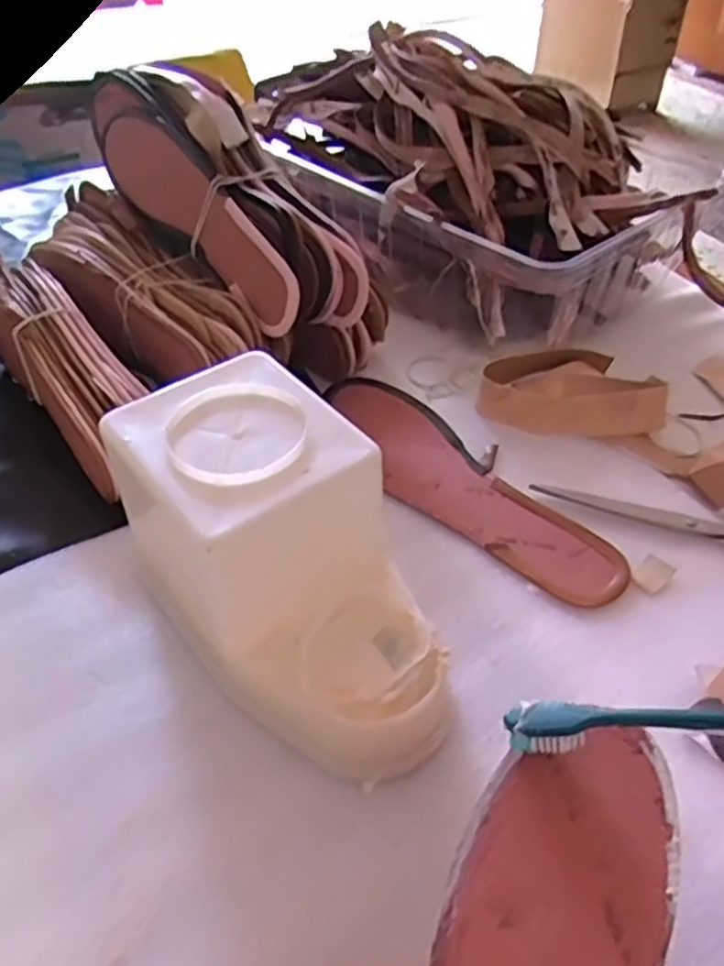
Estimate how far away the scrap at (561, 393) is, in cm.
52.6
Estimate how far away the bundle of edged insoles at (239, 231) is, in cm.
55.2
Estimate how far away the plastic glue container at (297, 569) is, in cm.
35.7
